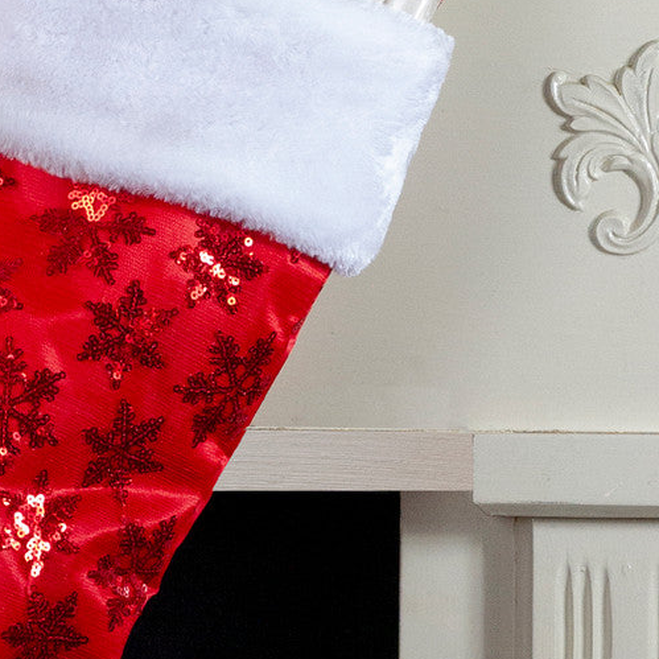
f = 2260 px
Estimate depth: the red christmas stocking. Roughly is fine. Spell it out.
Thirty-three inches

